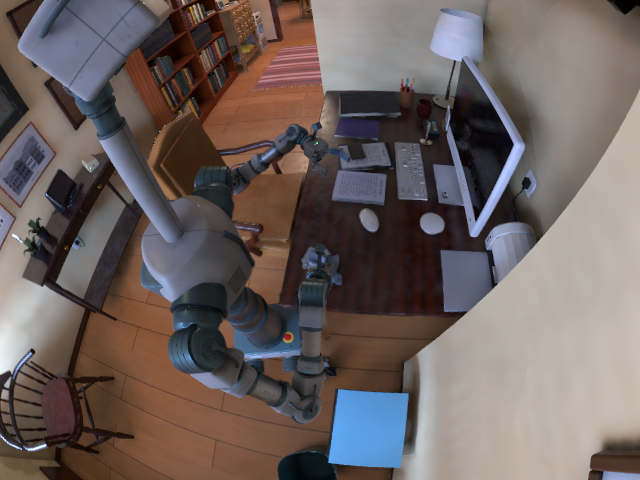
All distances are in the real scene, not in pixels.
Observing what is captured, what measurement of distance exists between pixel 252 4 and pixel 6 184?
4734 mm

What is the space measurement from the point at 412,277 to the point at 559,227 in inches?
25.04

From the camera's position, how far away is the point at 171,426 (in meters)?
1.307

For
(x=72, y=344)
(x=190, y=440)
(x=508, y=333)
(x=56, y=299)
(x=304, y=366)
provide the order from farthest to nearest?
1. (x=72, y=344)
2. (x=56, y=299)
3. (x=190, y=440)
4. (x=304, y=366)
5. (x=508, y=333)

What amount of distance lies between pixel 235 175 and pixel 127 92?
2.151 m

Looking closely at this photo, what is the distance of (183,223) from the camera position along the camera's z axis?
0.570 meters

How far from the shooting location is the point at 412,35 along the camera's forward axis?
4.023 ft

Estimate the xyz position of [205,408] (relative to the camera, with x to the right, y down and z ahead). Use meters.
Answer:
(-0.680, 1.001, 1.371)

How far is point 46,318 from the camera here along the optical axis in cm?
133.1

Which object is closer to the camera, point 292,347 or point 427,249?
point 427,249

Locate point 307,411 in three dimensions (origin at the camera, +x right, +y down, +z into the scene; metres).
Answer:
(-0.032, 0.441, 0.631)

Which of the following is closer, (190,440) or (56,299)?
(190,440)

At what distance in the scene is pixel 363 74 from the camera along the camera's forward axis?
59.31 inches

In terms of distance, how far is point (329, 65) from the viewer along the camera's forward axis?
4.868 ft

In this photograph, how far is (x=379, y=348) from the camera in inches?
58.06

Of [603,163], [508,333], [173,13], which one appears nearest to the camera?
[603,163]

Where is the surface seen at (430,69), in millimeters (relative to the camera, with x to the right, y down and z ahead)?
(664, -1024, 1387)

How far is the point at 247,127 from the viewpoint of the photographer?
2748 mm

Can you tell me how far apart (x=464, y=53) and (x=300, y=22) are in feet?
19.515

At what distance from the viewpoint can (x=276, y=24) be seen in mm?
4001

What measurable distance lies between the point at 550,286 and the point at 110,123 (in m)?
0.634

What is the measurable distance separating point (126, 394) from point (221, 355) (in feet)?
5.555
